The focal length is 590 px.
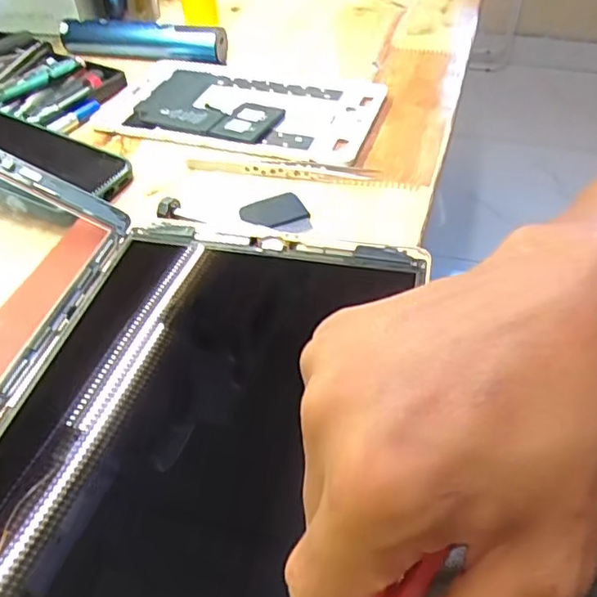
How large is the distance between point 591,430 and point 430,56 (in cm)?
46.7

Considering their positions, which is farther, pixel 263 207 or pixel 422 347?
pixel 263 207

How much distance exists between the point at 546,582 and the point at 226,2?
608 mm

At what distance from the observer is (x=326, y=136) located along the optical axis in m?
0.431

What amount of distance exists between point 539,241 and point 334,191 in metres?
0.230

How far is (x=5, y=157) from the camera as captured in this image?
0.325 meters

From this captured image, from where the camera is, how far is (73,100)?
0.452 m

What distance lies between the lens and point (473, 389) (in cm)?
14.0

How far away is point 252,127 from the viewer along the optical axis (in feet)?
1.394

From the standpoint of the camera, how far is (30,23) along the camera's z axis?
1.792 feet

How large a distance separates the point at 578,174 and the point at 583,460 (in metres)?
1.879

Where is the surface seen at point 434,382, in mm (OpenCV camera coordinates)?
(32, 20, 142)

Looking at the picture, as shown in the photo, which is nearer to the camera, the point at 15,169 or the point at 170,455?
the point at 15,169

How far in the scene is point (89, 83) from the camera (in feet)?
1.520

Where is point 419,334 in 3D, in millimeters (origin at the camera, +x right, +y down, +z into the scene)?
(32, 9, 155)

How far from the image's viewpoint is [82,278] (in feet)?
0.998

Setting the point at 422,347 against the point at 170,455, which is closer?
the point at 422,347

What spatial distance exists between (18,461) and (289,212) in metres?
0.337

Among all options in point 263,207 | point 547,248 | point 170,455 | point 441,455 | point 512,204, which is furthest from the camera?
point 512,204

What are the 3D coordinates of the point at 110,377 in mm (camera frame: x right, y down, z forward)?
(-180, 76, 571)

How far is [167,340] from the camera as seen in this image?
2.009 feet

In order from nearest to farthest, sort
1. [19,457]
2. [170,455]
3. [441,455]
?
[441,455] → [19,457] → [170,455]

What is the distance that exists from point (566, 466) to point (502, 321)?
0.037 m
